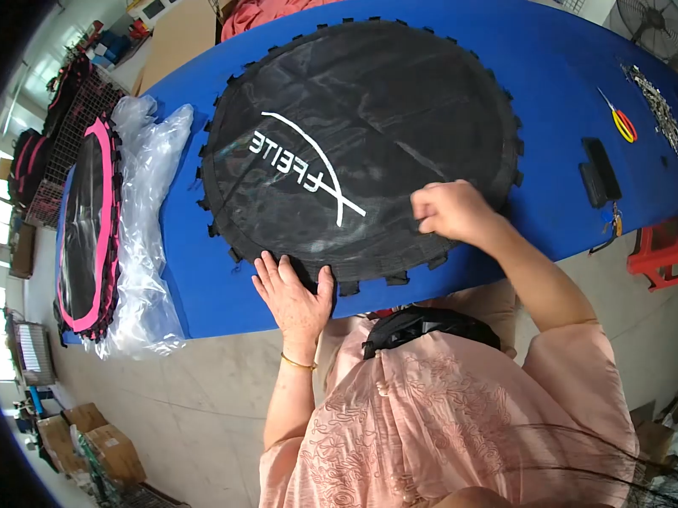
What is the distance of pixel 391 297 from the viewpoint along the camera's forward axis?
42.0cm

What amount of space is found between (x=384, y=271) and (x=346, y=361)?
209 mm

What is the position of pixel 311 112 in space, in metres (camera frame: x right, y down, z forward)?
(-0.068, -0.313, 0.518)

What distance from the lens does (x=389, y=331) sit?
17.52 inches

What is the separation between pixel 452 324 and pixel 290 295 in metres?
0.266

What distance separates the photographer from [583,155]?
0.373 metres

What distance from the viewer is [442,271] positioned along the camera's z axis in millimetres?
404

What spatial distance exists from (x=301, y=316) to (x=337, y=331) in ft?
0.628

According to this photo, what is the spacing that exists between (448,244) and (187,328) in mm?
562

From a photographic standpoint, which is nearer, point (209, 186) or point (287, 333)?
point (287, 333)

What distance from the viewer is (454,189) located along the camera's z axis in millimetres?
334

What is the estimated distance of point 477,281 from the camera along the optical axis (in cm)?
39.5

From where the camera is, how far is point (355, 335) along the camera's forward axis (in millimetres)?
540

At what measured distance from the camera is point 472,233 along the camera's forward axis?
1.037 feet

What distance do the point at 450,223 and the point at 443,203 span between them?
0.029 m

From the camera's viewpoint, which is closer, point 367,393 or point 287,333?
point 367,393

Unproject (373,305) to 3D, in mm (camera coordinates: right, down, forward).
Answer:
(57, 85, 428)

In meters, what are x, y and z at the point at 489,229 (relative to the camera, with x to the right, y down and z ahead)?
(0.196, -0.033, 0.301)

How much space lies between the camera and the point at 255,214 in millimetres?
497

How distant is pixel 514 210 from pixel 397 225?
22.7 centimetres
